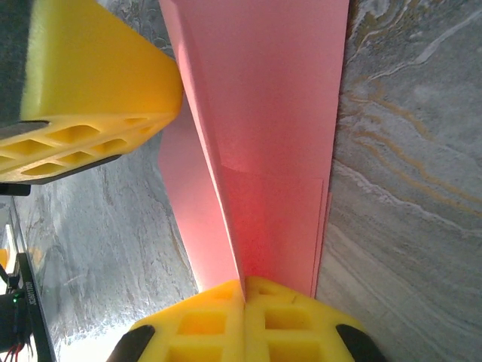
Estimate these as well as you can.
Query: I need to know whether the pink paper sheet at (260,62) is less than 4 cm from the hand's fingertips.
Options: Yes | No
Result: No
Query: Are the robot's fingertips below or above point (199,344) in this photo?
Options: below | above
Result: above
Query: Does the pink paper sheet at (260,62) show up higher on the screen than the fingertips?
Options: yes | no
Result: yes
